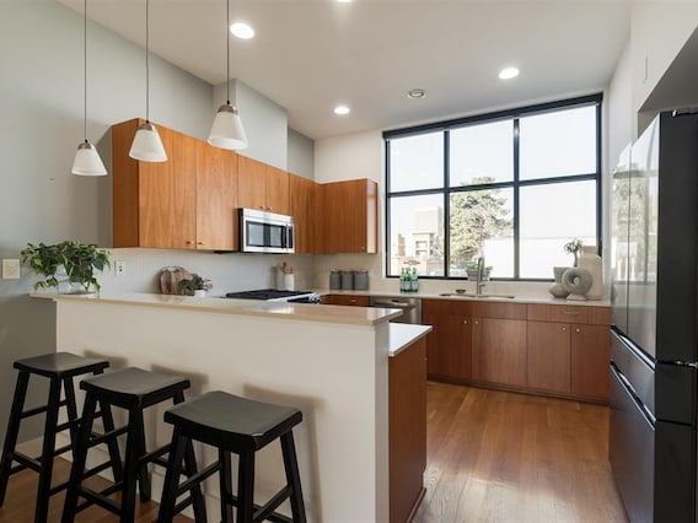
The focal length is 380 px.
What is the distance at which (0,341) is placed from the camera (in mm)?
2245

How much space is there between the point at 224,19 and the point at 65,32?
1.02 meters

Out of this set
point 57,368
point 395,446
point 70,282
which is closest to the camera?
point 395,446

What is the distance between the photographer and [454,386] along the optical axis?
12.2ft

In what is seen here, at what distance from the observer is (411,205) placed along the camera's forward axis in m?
4.68

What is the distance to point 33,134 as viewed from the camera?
238cm

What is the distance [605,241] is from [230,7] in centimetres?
375

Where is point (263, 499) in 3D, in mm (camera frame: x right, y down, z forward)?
(-364, 1021, 1625)

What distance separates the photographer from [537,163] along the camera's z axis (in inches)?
156

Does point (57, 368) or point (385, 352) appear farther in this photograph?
point (57, 368)

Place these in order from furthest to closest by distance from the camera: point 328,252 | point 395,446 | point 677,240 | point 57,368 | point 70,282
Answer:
point 328,252 → point 70,282 → point 57,368 → point 395,446 → point 677,240

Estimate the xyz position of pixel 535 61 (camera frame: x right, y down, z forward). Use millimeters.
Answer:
(1567, -1676, 3108)

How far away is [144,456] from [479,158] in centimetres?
407

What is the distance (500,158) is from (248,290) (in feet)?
10.2

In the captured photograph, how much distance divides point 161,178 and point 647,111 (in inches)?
120

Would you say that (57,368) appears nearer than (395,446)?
No

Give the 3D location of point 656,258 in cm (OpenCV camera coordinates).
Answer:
(112, -1, 133)

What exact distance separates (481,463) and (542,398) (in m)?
1.43

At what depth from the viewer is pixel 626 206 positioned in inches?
69.6

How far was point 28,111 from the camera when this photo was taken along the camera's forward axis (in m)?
2.36

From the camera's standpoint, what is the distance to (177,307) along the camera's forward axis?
5.80 ft

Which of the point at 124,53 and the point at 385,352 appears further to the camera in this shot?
the point at 124,53

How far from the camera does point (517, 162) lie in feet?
13.3
